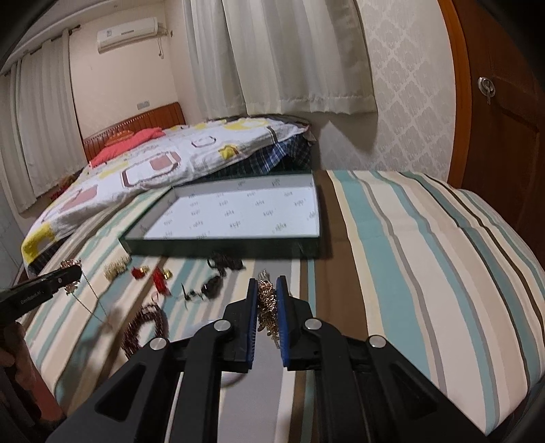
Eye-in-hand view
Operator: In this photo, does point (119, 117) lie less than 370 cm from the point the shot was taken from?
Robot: Yes
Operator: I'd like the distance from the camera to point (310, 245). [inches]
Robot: 9.7 in
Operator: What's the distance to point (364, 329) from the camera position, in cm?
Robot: 16.9 cm
